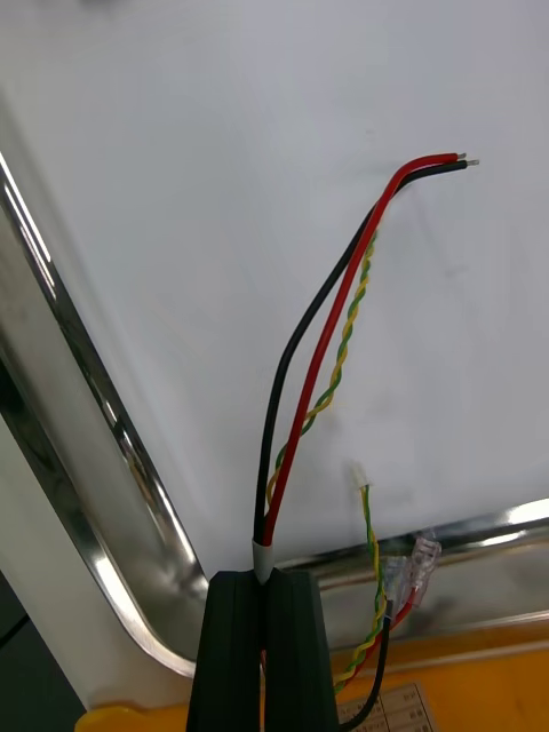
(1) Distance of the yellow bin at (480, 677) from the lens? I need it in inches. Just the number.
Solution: 7.0
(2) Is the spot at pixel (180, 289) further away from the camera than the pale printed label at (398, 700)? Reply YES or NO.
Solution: NO.
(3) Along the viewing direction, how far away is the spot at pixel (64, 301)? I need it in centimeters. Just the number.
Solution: 15.6
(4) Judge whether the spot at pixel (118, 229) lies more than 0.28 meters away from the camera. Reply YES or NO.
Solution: NO.
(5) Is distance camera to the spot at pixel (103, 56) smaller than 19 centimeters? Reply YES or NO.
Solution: YES.
